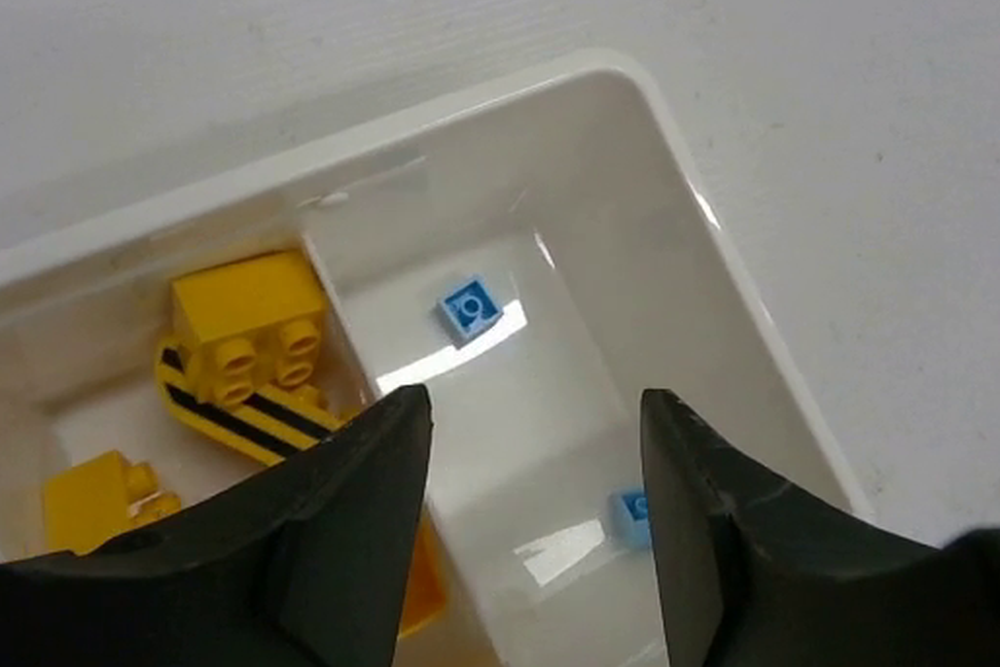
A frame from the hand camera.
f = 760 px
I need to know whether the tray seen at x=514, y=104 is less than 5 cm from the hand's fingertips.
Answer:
No
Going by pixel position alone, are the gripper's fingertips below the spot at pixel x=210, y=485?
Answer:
No
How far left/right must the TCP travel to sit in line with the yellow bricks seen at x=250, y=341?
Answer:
Left 0.07 m
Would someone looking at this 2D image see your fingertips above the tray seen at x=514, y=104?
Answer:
No
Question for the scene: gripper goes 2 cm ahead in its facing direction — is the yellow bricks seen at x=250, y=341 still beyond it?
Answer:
Yes
